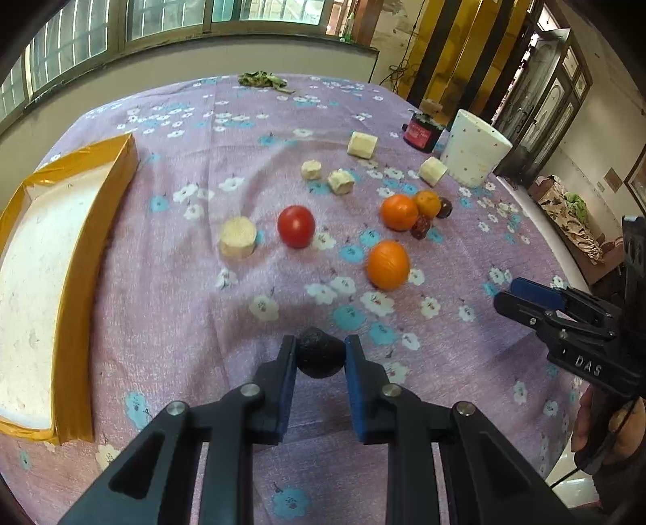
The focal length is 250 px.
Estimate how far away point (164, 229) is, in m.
0.178
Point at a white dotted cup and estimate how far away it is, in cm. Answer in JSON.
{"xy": [474, 150], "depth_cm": 27.1}
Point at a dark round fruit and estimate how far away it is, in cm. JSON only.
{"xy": [320, 350], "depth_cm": 11.2}
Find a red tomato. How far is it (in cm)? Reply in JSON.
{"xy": [295, 225], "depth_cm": 17.9}
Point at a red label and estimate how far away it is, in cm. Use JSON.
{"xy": [422, 133], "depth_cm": 33.0}
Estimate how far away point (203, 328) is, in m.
0.145
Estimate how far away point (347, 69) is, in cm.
100.9
